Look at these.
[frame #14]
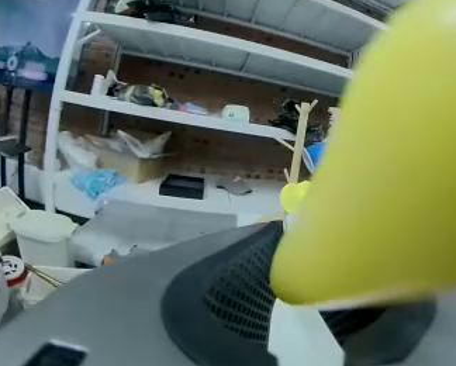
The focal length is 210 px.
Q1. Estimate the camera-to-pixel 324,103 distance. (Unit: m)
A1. About 1.66 meters

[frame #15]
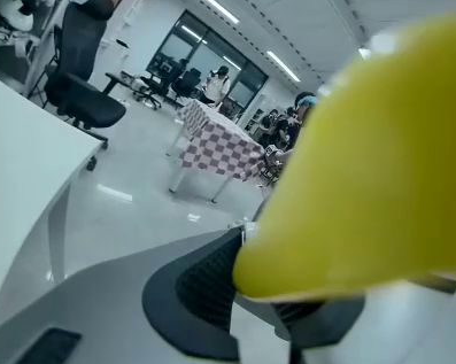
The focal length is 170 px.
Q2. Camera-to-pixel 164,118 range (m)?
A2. About 3.12 meters

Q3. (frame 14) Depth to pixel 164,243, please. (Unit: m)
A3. About 1.52 meters

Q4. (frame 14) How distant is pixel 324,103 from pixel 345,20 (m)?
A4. About 0.77 meters

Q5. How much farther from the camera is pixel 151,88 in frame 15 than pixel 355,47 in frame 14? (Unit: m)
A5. 1.70 meters

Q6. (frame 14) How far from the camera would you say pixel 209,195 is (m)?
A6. About 1.24 meters

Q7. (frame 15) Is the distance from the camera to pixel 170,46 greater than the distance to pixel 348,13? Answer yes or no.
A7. Yes

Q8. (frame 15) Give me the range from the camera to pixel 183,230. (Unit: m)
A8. About 1.46 meters

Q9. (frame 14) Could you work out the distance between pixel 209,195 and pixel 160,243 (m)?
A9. About 0.55 meters

